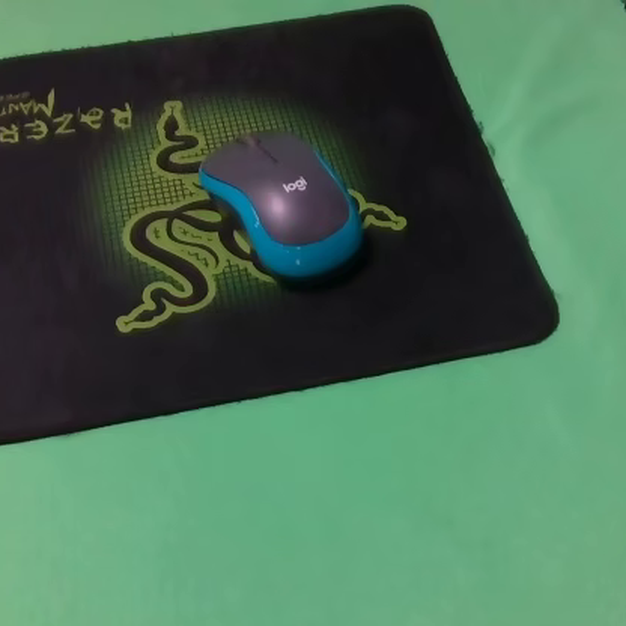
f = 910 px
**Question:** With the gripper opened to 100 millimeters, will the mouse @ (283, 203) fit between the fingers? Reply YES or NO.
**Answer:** YES

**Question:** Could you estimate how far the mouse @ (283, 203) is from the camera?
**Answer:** roughly 41.7 centimeters

